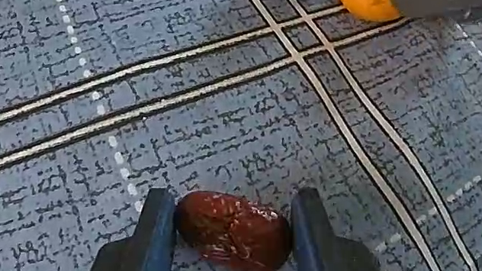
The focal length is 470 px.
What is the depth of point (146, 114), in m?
0.15
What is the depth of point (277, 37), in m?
0.17
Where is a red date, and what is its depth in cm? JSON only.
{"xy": [233, 241], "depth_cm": 11.2}
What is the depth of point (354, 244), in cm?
9.4
